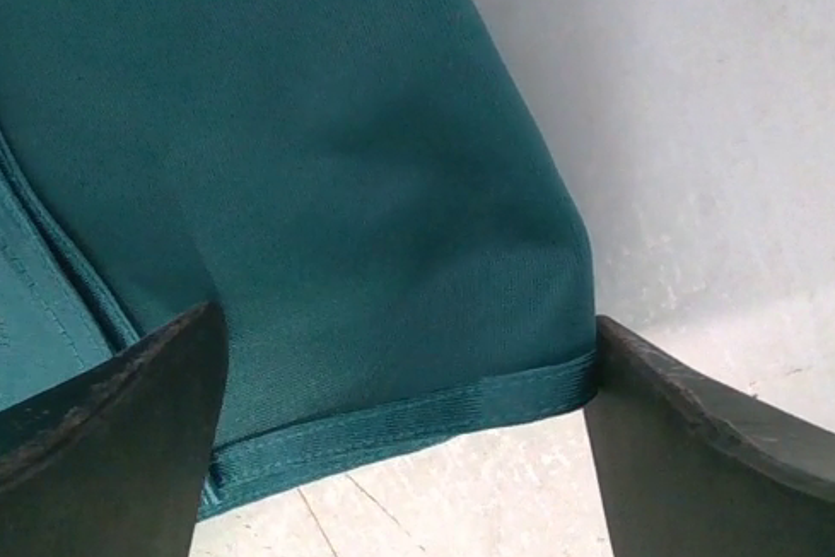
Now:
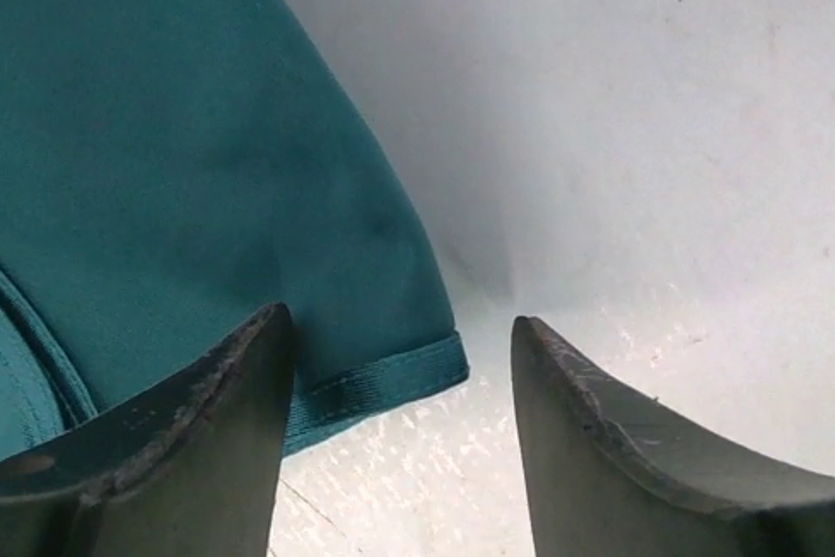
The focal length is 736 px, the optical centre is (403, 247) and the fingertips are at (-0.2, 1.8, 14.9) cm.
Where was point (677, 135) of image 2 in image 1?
[821, 167]
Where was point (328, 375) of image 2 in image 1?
[445, 383]
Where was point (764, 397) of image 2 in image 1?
out of view
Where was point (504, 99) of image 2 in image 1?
[650, 113]
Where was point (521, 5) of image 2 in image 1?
[688, 14]
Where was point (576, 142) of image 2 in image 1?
[716, 164]
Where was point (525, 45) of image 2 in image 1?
[683, 57]
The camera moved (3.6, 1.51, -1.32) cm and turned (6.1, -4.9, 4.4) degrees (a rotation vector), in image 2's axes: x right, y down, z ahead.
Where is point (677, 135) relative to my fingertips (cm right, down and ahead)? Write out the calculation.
Match in image 1: (821, 167)
Lens distortion: small
Corrected for the turn = (821, 167) rotated by (-6.1, 4.9, -4.4) degrees = (900, 208)
Shift in x = 900 − 677 = 223 px
Pixels from centre = 900 − 403 = 497 px
Depth = (focal length × move right − pixels from centre × move ahead) / shift = (736 × 3.6 − 497 × (-1.32)) / 223 = (2649.6 − (-656.04)) / 223 = 3305.64 / 223 = 14.8 cm
Right of the camera = (x − centre x) × depth / focal length = (677 − 403) × 14.8 / 736 = 5.5 cm
Down from the camera = (y − centre y) × depth / focal length = (135 − 247) × 14.8 / 736 = -2.3 cm
From the fingertips = (right, down, depth) − fingertips = (5.5, -2.3, 14.8) − (-0.2, 1.8, 14.9) = (5.7, -4.1, -0.1) cm
Would closing now pinch that exact spot? no
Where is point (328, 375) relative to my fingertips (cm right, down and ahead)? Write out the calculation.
Match in image 1: (445, 383)
Lens distortion: small
Corrected for the turn = (445, 383) rotated by (-6.1, 4.9, -4.4) degrees = (524, 461)
Shift in x = 524 − 328 = 196 px
Pixels from centre = 524 − 403 = 121 px
Depth = (focal length × move right − pixels from centre × move ahead) / shift = (736 × 3.6 − 121 × (-1.32)) / 196 = (2649.6 − (-159.72)) / 196 = 2809.32 / 196 = 14.3 cm
Right of the camera = (x − centre x) × depth / focal length = (328 − 403) × 14.3 / 736 = -1.5 cm
Down from the camera = (y − centre y) × depth / focal length = (375 − 247) × 14.3 / 736 = 2.5 cm
From the fingertips = (right, down, depth) − fingertips = (-1.5, 2.5, 14.3) − (-0.2, 1.8, 14.9) = (-1.3, 0.7, -0.6) cm
Would closing now pinch that exact spot? yes
